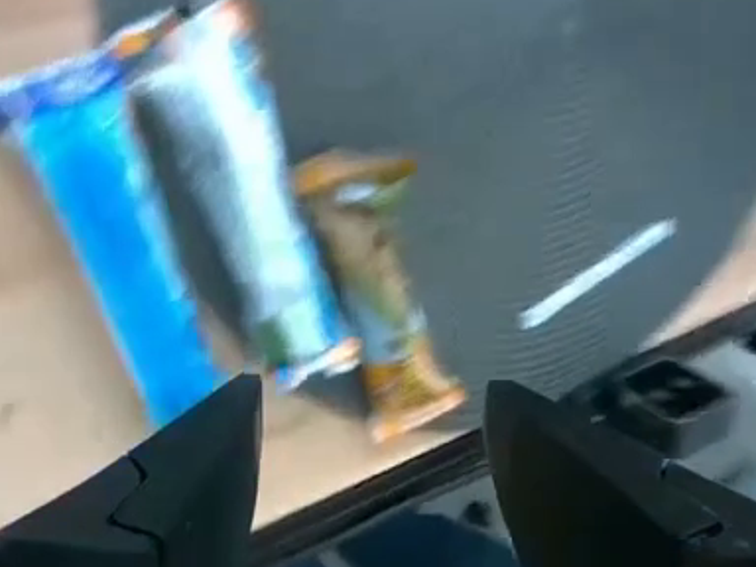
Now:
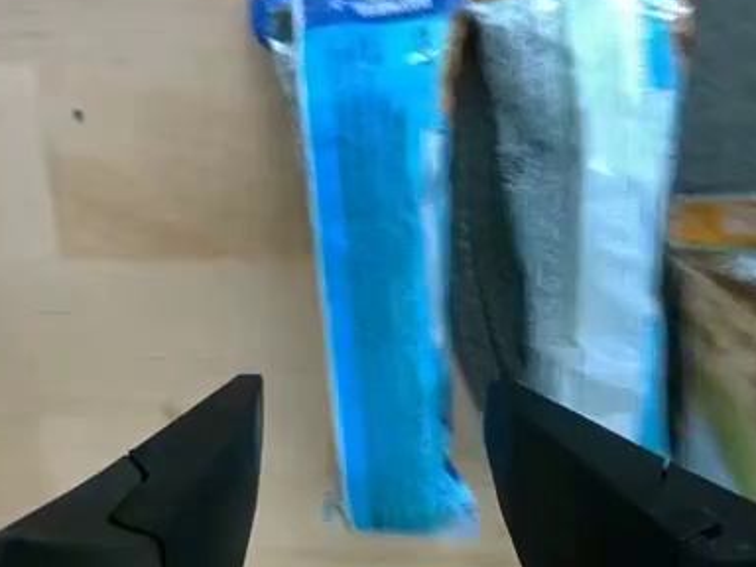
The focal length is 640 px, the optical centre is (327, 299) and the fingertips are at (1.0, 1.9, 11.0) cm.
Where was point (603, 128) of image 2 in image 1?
[235, 138]
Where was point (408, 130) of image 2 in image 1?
[117, 167]
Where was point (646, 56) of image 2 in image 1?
[248, 90]
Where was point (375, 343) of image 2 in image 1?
[143, 306]
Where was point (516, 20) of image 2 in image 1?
[165, 84]
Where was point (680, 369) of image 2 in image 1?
[331, 266]
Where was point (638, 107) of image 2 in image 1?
[251, 121]
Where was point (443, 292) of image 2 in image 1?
[173, 262]
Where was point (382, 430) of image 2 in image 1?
[166, 363]
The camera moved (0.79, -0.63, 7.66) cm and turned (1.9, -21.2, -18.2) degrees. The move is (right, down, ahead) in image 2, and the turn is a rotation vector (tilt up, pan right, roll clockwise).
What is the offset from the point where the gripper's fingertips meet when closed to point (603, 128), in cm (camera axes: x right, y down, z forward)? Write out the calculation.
Same point in image 1: (235, 138)
Lens distortion: small
Without the rotation = (235, 138) rotated by (-1.9, 21.2, 18.2) degrees = (524, 173)
Parallax in x = 524 − 603 = -79 px
Pixels from centre = 524 − 327 = 197 px
Depth = (focal length × move right − pixels from centre × move ahead) ÷ parallax = (640 × 0.79 − 197 × 7.66) ÷ (-79) = (505.6 − 1509.02) ÷ (-79) = -1003.42 ÷ (-79) = 12.7 cm
Right of the camera = (x − centre x) × depth ÷ focal length = (603 − 327) × 12.7 ÷ 640 = 5.5 cm
Down from the camera = (y − centre y) × depth ÷ focal length = (128 − 299) × 12.7 ÷ 640 = -3.4 cm
From the fingertips = (right, down, depth) − fingertips = (5.5, -3.4, 12.7) − (1.0, 1.9, 11.0) = (4.5, -5.3, 1.7) cm
Between the fingers? no
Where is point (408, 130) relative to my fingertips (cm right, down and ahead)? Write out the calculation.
Same point in image 1: (117, 167)
Lens distortion: small
Without the rotation = (117, 167) rotated by (-1.9, 21.2, 18.2) degrees = (403, 174)
Parallax in y = 174 − 130 = 44 px
Pixels from centre = 174 − 299 = -125 px
Depth = (focal length × move down − pixels from centre × move ahead) ÷ parallax = (640 × (-0.63) − (-125) × 7.66) ÷ 44 = (-403.2 − (-957.5)) ÷ 44 = 554.3 ÷ 44 = 12.6 cm
Right of the camera = (x − centre x) × depth ÷ focal length = (408 − 327) × 12.6 ÷ 640 = 1.6 cm
Down from the camera = (y − centre y) × depth ÷ focal length = (130 − 299) × 12.6 ÷ 640 = -3.3 cm
From the fingertips = (right, down, depth) − fingertips = (1.6, -3.3, 12.6) − (1.0, 1.9, 11.0) = (0.6, -5.2, 1.6) cm
Between the fingers? no
